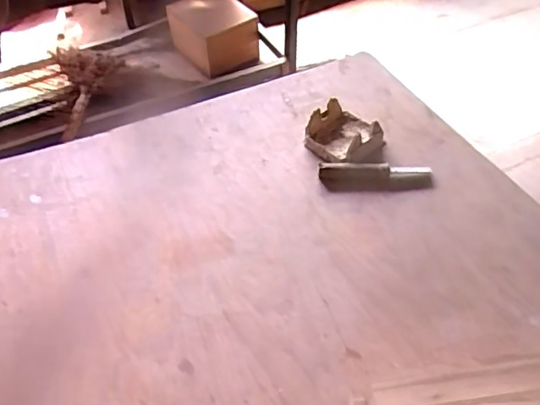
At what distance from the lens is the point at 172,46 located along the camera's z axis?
93.96 inches

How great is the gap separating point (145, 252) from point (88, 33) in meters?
2.18

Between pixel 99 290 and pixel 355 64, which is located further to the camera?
pixel 355 64

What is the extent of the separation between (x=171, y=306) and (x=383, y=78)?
623 mm

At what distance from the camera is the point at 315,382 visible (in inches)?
24.63

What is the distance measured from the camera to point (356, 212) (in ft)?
2.60

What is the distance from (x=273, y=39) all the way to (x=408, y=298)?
177.3 cm

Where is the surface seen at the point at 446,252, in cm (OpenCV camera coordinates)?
(24.5, 7.0, 71.3)

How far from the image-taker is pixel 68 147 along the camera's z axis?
36.54 inches

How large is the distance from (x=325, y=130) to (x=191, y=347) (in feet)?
1.51

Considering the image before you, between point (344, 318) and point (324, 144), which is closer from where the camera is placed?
point (344, 318)

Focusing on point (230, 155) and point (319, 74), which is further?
point (319, 74)

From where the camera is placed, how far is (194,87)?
81.52 inches

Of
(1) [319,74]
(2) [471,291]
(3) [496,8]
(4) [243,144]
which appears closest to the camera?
(2) [471,291]

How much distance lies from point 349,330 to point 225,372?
0.17 meters

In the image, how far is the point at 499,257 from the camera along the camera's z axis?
2.312ft

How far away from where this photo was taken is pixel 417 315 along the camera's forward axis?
0.66 meters

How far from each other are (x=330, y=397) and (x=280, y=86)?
2.032 ft

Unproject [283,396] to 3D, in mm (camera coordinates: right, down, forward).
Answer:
(17, 236, 616)

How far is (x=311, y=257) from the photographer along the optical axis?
75.2 centimetres

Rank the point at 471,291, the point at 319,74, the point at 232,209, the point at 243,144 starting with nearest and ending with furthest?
the point at 471,291 < the point at 232,209 < the point at 243,144 < the point at 319,74

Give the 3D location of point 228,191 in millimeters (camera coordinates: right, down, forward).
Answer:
(-71, -19, 858)

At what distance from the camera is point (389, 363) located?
0.62 metres
